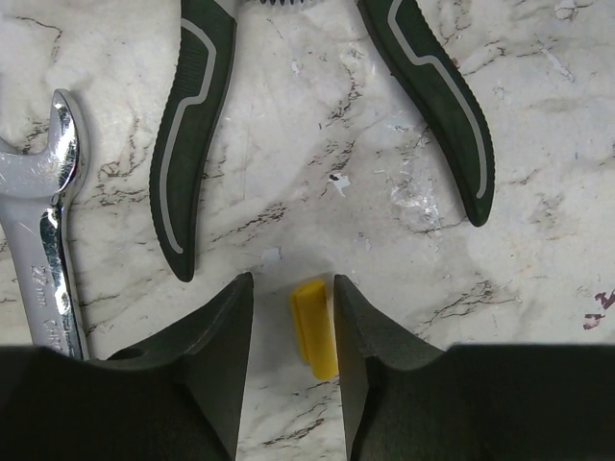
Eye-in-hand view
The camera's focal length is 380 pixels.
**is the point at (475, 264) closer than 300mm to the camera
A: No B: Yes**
B

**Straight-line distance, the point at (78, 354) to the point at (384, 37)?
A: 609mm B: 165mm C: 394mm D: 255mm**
B

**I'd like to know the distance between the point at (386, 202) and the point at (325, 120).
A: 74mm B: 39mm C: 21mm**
B

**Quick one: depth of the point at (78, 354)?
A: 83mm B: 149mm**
B

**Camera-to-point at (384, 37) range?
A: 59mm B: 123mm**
B

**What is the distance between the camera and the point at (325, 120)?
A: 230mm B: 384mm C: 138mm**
C

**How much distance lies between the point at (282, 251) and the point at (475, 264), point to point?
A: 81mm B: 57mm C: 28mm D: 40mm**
A

